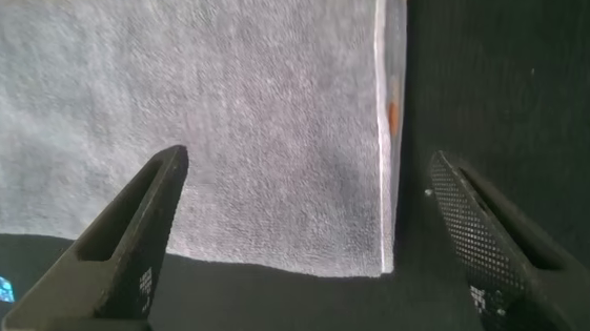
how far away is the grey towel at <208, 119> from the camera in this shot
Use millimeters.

206 mm.

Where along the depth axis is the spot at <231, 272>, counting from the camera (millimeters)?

239 mm.

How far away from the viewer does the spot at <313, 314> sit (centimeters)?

23.2 cm.

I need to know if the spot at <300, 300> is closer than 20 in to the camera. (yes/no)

Yes.

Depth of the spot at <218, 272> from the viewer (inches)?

9.5 in.

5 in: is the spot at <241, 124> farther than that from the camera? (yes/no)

Yes.

